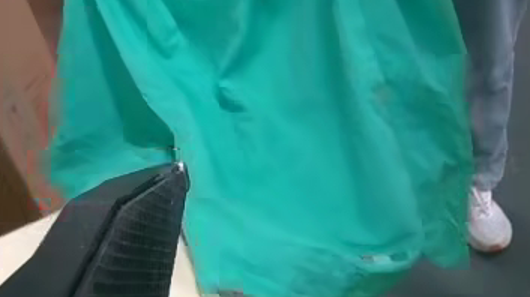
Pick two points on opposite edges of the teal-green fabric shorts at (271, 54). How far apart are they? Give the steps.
Actual size ≈ 28.5 cm
Endpoints: (59, 68), (465, 43)
Size in pixels = √((465 − 59)² + (68 − 43)²) = 407 px
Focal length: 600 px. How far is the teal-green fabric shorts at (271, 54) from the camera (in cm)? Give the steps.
Distance = focal length × actual size ÷ size in pixels = 600 × 28.5 ÷ 407 = 42.0 cm
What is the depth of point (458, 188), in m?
0.43
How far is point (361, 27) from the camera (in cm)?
40.7
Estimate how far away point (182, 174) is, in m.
0.10
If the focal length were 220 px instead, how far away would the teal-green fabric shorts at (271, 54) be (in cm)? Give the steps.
Distance = focal length × actual size ÷ size in pixels = 220 × 28.5 ÷ 407 = 15.4 cm
